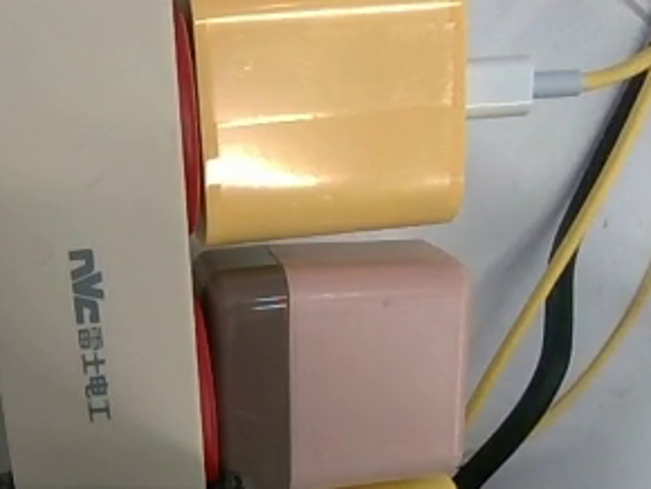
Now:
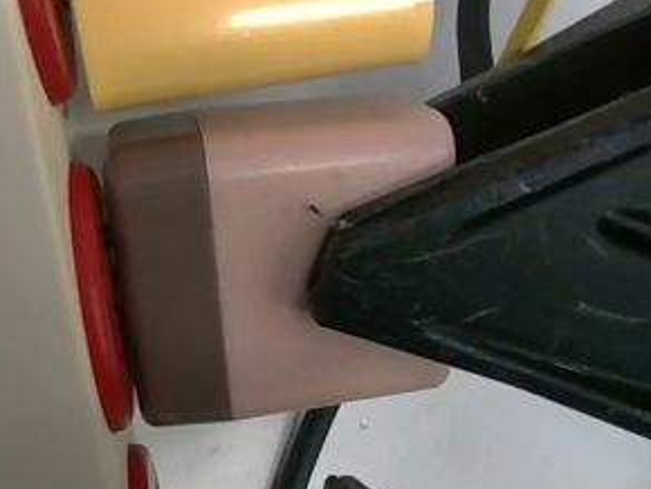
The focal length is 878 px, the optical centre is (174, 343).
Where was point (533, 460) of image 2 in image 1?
out of view
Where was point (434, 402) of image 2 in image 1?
out of view
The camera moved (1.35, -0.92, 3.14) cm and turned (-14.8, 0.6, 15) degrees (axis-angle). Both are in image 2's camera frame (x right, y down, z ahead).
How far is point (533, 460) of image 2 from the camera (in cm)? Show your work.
Match in image 1: out of view, so can't triangulate
Estimated depth ≈ 32.2 cm
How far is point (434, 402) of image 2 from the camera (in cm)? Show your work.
Match in image 1: out of view, so can't triangulate
Estimated depth ≈ 26.3 cm
